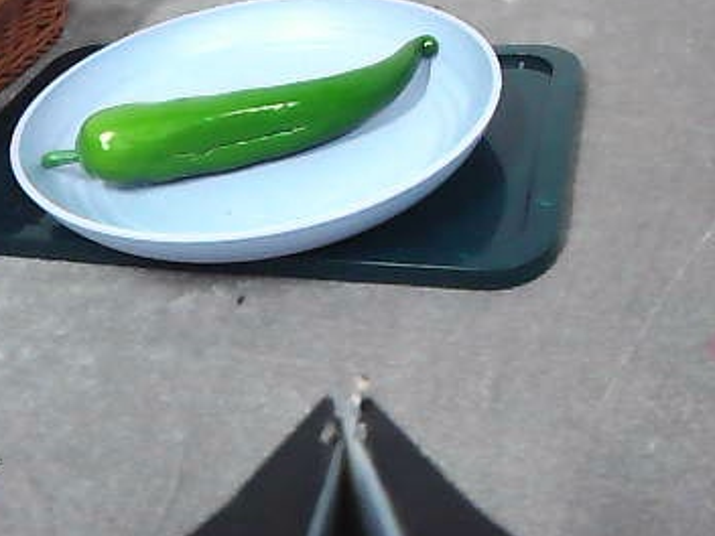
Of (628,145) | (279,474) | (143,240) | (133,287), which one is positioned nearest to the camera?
(279,474)

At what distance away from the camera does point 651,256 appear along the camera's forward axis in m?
0.31

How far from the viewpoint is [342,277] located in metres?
0.33

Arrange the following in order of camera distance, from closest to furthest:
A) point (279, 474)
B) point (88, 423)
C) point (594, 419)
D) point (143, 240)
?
point (279, 474) < point (594, 419) < point (88, 423) < point (143, 240)

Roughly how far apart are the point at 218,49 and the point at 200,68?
0.056ft

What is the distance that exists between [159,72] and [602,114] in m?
0.20

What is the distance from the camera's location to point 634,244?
321mm

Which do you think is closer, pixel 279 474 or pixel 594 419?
pixel 279 474

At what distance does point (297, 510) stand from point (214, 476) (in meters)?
0.18

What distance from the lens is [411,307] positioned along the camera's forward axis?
1.018 feet

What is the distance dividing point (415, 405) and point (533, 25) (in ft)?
0.83

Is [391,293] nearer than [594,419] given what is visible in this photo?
No

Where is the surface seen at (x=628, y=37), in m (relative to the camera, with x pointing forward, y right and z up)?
(0.435, 0.129, 0.110)

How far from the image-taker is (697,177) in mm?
345

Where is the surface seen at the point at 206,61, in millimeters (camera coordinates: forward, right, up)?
(438, -73, 100)

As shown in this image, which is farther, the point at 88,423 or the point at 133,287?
the point at 133,287

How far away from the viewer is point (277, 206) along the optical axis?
1.156ft

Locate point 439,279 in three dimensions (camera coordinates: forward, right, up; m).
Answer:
(0.317, 0.028, -0.004)

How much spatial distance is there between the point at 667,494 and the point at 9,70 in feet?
1.23

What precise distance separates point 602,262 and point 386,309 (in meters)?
0.08

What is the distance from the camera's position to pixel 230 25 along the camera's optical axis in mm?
450

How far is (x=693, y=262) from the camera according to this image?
0.31 m

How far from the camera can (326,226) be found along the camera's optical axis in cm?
30.5
